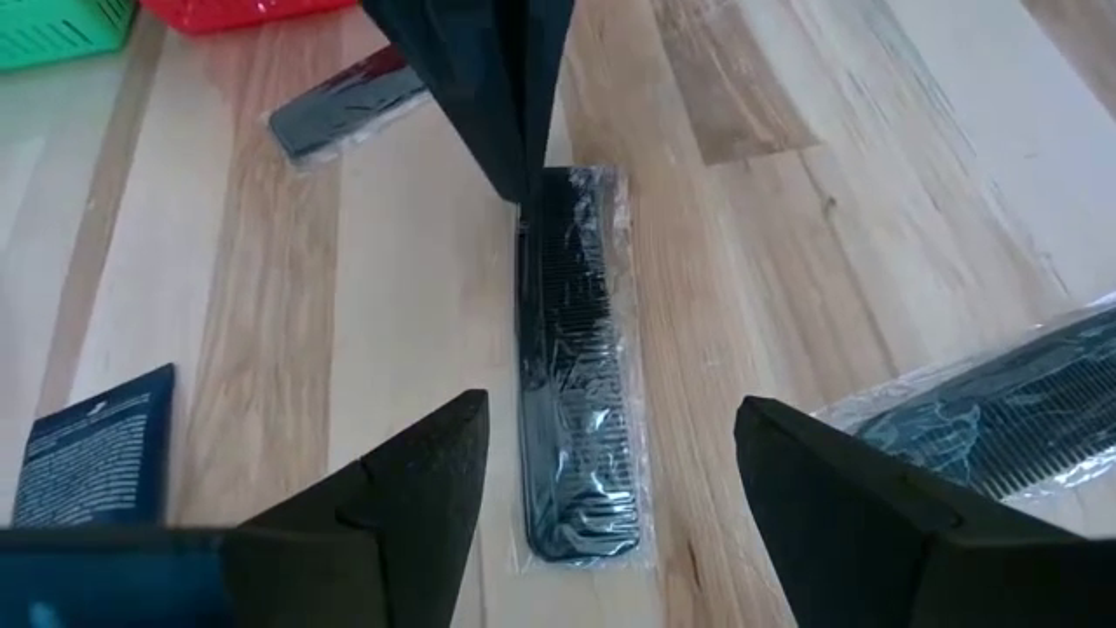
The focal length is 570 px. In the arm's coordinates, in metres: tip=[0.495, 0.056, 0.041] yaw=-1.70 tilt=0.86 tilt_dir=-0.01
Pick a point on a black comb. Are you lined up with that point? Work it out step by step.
Black comb: at (579, 470)
Where the gripper would land, going straight down: (621, 471)
Offset right in the image ~ -0.012 m
Offset up in the image ~ -0.001 m
Image right, in the arm's axes = (cos(yaw), sin(yaw)) = (cos(-1.70), sin(-1.70)) = (-0.129, -0.992)
Image up, in the arm's axes = (-sin(yaw), cos(yaw)) = (0.992, -0.129)
Move = offset right * image right + offset up * image up = -0.012 * (-0.129, -0.992) + (-0.001) * (0.992, -0.129) = (0.001, 0.012) m
New position = tip + move = (0.495, 0.056) + (0.001, 0.012) = (0.496, 0.068) m
Length of the move = sqrt(0.001**2 + 0.012**2) = 0.012 m
Lined up (within 0.02 m)? 0.012 < 0.02, so yes
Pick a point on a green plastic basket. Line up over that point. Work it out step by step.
Green plastic basket: at (53, 28)
Where the gripper would land, going straight down: (621, 471)
Offset right in the image ~ -0.235 m
Offset up in the image ~ 0.187 m
Image right, in the arm's axes = (cos(yaw), sin(yaw)) = (cos(-1.70), sin(-1.70)) = (-0.129, -0.992)
Image up, in the arm's axes = (-sin(yaw), cos(yaw)) = (0.992, -0.129)
Move = offset right * image right + offset up * image up = -0.235 * (-0.129, -0.992) + 0.187 * (0.992, -0.129) = (0.216, 0.209) m
New position = tip + move = (0.495, 0.056) + (0.216, 0.209) = (0.711, 0.265) m
Length of the move = sqrt(0.216**2 + 0.209**2) = 0.301 m
Lined up before the move (within 0.02 m)? 0.301 >= 0.02, so no
